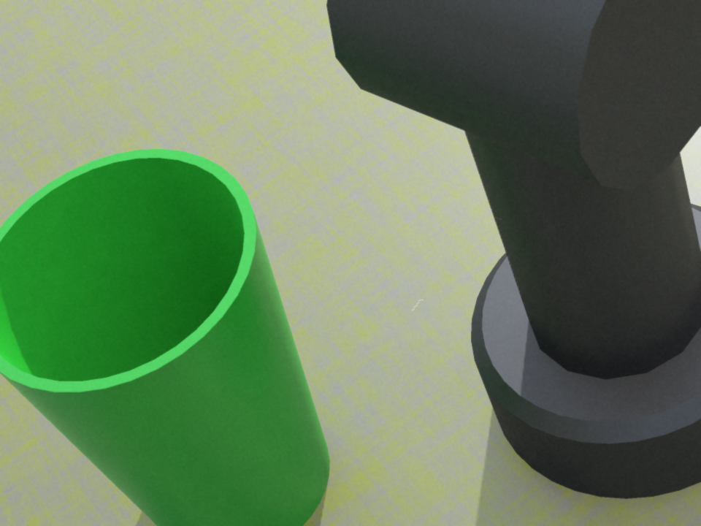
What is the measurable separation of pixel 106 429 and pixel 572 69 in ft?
0.499

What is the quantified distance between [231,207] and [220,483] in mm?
72

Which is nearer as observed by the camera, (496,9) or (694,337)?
(496,9)

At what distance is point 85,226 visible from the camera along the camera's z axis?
46.9 centimetres

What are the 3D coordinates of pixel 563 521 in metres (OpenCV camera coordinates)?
(0.057, 0.069, 0.473)

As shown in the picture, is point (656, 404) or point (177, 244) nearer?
point (656, 404)

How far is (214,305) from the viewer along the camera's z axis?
49.3 cm

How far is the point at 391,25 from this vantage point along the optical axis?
37.6 cm

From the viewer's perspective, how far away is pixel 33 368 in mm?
457

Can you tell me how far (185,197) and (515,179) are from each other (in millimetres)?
101

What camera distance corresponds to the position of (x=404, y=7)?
372mm

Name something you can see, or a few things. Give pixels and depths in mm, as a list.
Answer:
- cup (131,301): 489 mm

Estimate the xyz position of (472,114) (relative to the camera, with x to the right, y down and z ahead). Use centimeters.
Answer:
(2.6, -3.1, 37.5)

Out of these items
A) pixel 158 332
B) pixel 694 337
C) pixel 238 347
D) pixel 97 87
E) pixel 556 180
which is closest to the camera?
pixel 556 180

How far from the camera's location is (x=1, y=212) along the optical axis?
60.9 centimetres

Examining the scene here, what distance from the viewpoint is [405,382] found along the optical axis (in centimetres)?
51.6

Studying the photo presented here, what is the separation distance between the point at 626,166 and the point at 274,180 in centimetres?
22.4

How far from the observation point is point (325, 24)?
62.3cm
